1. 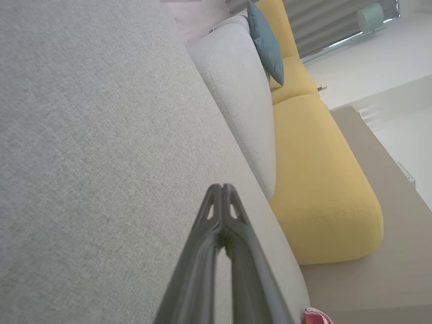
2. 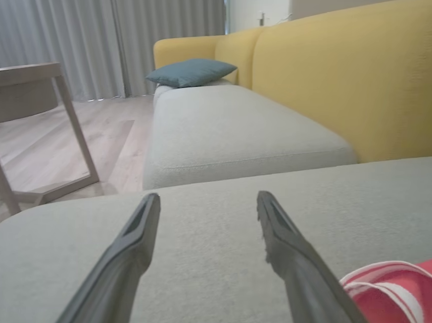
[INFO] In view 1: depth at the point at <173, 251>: 20 cm
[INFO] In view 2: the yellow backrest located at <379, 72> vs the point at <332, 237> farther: The yellow backrest located at <379, 72>
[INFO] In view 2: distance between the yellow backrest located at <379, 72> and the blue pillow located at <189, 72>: 121 cm
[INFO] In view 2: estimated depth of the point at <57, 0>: 298 cm
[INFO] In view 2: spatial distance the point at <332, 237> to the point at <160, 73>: 169 cm
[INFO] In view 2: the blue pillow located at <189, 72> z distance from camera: 162 cm
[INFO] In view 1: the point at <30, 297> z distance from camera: 11 cm
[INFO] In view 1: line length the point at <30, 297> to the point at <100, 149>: 10 cm
